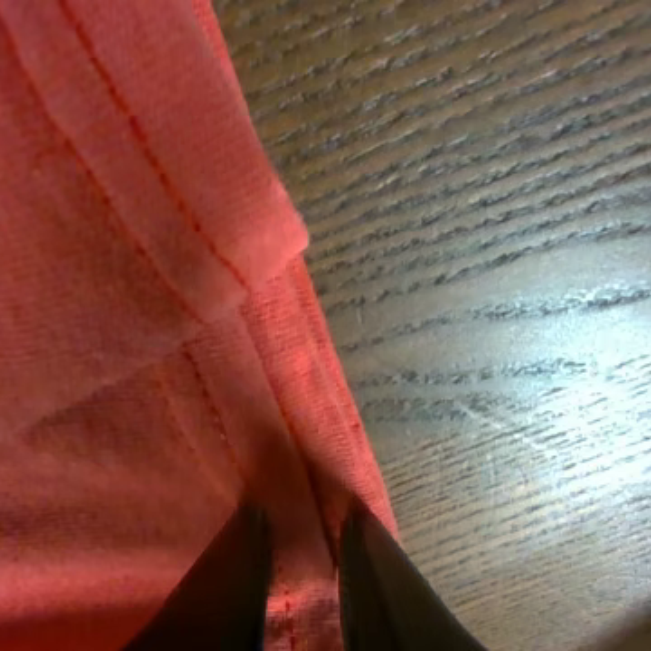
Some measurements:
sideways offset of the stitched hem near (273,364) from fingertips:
0.4 cm left
